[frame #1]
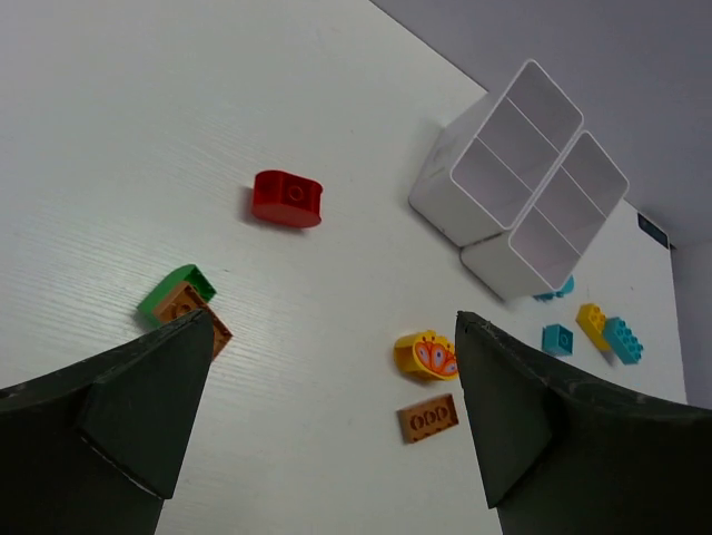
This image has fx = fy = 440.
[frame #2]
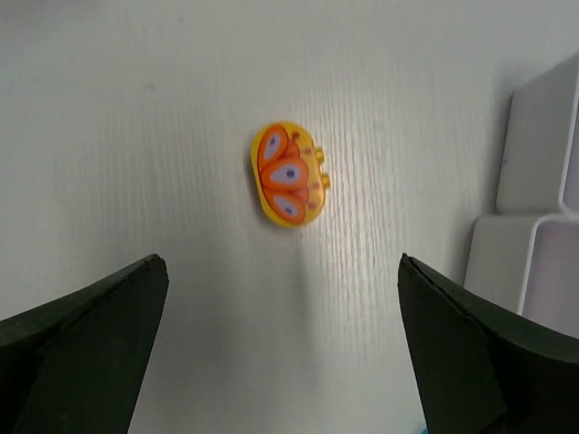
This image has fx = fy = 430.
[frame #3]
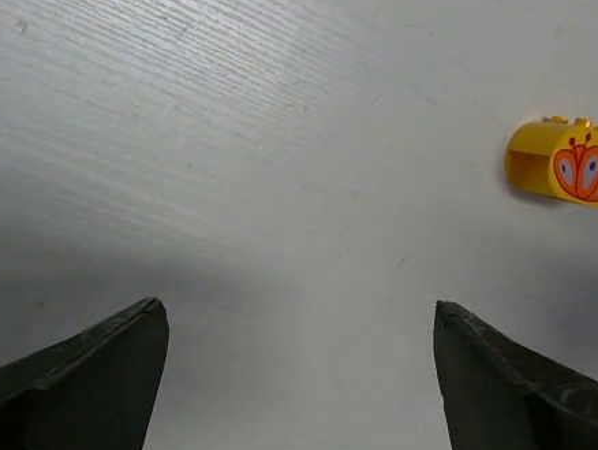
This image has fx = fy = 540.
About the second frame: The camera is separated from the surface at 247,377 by 28 cm.
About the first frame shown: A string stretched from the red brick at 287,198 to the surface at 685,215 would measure 80 cm.
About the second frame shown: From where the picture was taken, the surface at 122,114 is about 28 cm away.
